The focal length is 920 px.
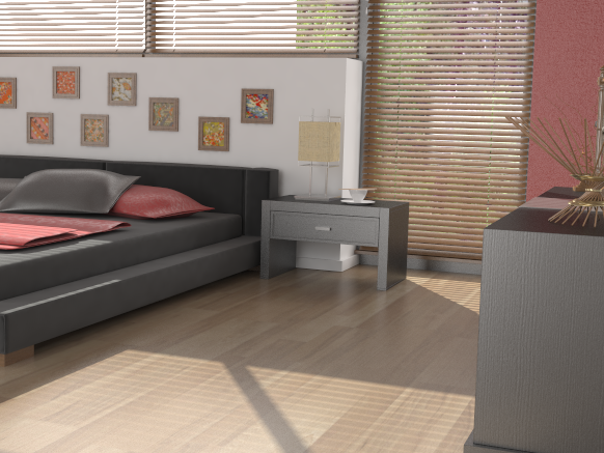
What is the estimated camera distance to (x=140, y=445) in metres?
2.43

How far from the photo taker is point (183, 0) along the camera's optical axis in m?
5.72

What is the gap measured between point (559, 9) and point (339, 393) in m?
2.74

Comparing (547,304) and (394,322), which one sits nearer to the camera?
(547,304)

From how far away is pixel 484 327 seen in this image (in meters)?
2.33

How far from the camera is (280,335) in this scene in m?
3.68

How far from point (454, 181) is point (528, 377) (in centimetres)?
300

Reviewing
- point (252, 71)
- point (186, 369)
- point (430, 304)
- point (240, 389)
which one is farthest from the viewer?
point (252, 71)

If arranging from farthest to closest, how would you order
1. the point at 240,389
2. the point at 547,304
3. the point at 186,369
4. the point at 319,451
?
the point at 186,369
the point at 240,389
the point at 319,451
the point at 547,304

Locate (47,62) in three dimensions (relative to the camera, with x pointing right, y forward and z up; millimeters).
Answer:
(-1616, 5799, 1040)

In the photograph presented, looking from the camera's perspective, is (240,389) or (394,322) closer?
(240,389)

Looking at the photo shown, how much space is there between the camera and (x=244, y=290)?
15.0 ft

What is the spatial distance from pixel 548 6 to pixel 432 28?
28.0 inches

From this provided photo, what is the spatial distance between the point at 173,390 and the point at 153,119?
2933mm

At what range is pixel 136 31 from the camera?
5928mm

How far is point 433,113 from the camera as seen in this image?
17.1 ft

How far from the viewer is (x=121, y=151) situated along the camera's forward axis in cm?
567

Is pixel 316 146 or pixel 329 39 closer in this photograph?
pixel 316 146

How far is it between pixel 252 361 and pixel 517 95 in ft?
8.31

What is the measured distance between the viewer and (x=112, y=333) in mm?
3630

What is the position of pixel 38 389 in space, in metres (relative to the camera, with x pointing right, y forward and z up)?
(-0.82, 2.88, -0.51)

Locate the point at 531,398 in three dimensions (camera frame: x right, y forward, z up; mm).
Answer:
(573, 2310, -429)

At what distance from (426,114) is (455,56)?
36 centimetres
